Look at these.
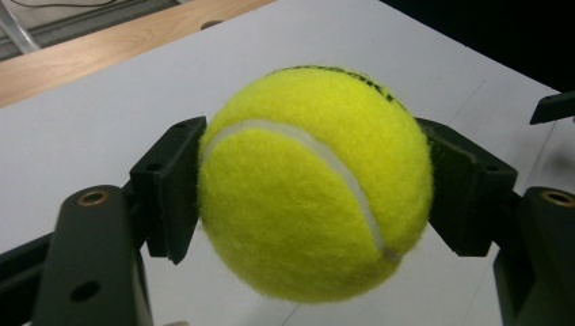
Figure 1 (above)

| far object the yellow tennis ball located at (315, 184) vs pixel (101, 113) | pixel (101, 113) |
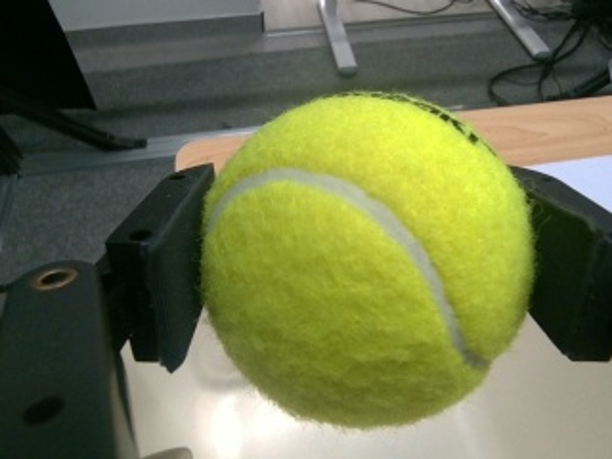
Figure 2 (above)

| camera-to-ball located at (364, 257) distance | 6.7 cm |
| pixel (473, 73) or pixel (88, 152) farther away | pixel (473, 73) |
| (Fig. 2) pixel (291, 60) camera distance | 155.3 cm |
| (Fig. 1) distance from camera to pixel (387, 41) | 42.2 cm |
